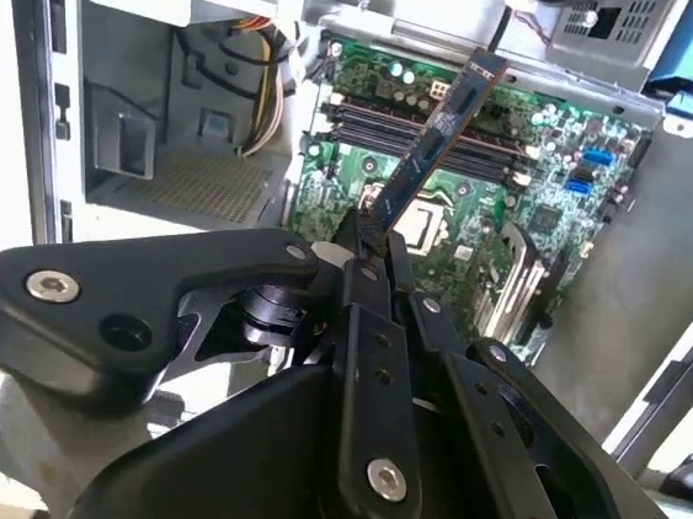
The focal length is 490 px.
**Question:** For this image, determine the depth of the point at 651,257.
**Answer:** 0.323 m.

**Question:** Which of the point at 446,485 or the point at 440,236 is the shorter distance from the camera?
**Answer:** The point at 446,485.

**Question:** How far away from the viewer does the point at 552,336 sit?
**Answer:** 0.428 m.

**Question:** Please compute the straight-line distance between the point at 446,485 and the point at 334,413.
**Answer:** 0.021 m.

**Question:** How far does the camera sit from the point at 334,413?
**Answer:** 0.073 m.

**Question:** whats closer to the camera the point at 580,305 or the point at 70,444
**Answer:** The point at 70,444.

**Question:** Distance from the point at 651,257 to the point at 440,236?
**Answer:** 0.150 m.

